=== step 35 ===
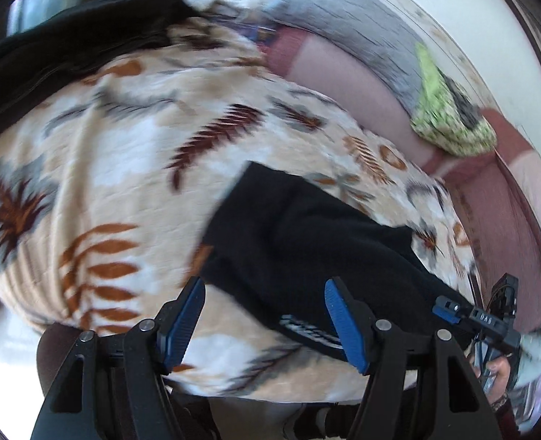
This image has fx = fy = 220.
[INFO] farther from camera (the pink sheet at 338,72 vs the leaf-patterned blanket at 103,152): pink sheet
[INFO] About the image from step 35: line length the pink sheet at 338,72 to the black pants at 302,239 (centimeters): 63.6
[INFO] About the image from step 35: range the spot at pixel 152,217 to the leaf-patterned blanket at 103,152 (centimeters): 9.9
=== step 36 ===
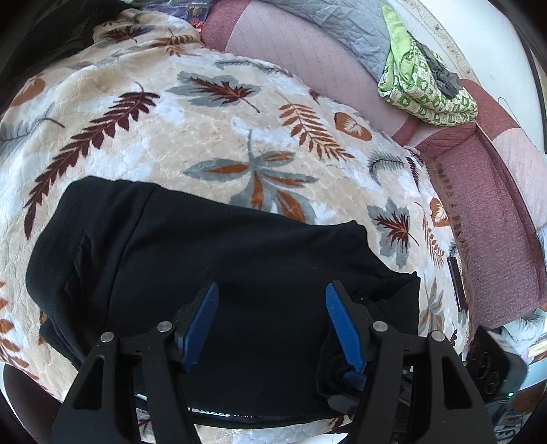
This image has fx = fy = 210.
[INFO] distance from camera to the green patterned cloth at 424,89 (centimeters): 37.3
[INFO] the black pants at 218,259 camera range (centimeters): 14.7
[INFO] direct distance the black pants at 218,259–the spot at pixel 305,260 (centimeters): 7.9
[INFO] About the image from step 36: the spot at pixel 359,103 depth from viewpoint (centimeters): 54.1
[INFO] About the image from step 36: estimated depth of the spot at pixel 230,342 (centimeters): 13.3
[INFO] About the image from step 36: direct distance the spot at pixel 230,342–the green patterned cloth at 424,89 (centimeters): 70.0
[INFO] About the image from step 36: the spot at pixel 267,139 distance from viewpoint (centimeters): 27.5
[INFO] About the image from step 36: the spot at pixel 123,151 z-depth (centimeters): 16.8
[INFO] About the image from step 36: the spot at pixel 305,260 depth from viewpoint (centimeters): 18.6
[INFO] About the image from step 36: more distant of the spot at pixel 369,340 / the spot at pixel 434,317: spot at pixel 434,317
